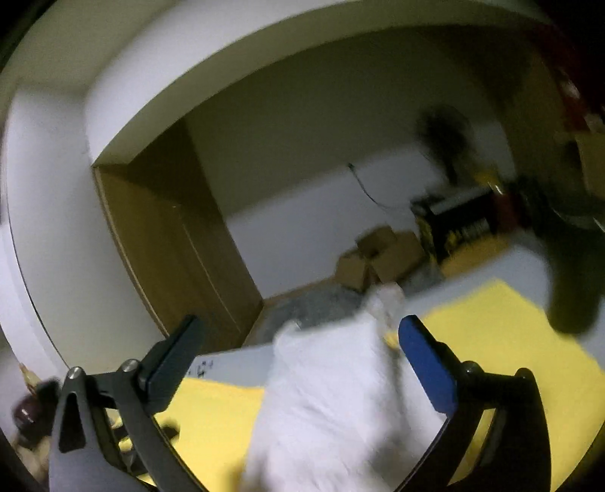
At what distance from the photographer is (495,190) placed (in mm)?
1130

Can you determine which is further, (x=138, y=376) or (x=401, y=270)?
(x=401, y=270)

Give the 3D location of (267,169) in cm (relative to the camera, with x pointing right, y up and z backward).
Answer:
(-27.0, 64.4, -177.2)

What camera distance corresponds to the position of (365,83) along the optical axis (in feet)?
4.759

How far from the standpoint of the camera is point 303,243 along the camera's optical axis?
1.904 metres

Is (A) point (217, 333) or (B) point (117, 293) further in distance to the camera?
(A) point (217, 333)

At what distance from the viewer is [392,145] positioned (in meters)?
1.573

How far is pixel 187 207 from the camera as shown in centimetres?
142.4

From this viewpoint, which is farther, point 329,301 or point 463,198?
point 329,301

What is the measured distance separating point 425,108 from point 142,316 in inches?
90.49

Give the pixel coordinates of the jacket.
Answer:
[333,397]

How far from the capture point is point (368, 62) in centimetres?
137.7

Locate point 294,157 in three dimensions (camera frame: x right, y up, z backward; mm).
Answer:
(-48, 723, -1717)

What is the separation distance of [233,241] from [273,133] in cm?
95.2

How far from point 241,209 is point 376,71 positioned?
1.648m

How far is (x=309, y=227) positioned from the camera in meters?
1.859

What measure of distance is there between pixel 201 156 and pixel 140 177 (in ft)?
2.841

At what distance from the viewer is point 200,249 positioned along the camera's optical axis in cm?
142.5
